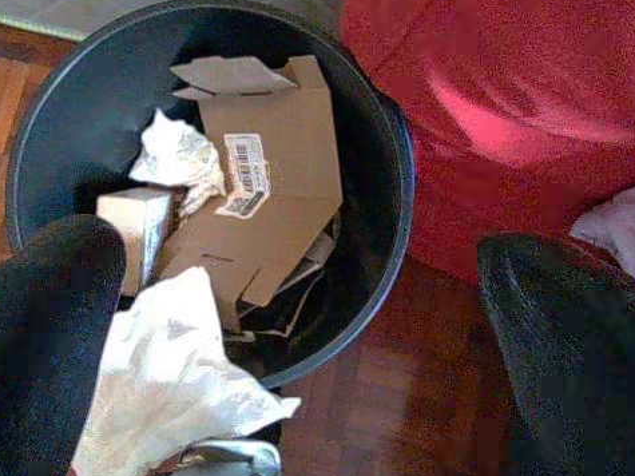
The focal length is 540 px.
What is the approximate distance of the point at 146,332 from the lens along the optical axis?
1.198 feet

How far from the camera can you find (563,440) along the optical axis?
0.078 metres

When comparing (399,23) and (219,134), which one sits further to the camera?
(219,134)

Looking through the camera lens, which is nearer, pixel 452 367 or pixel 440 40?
pixel 440 40

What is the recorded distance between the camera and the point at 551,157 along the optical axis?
1.202 ft

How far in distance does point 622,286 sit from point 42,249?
84 mm

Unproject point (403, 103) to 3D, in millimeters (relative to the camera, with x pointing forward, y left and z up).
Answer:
(358, -56, 89)

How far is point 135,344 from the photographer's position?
360mm

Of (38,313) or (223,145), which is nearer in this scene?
(38,313)

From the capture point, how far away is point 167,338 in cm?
35.6

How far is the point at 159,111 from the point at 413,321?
14.80 inches

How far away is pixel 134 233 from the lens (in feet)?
1.431

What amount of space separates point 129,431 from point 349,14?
11.68 inches

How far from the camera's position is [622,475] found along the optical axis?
2.65 inches

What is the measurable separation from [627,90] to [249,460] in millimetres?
251

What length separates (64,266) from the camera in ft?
0.251

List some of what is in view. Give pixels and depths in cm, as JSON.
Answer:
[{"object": "black bin", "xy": [46, 173], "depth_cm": 39.0}]

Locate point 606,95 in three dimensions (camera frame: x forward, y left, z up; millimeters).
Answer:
(221, -116, 57)
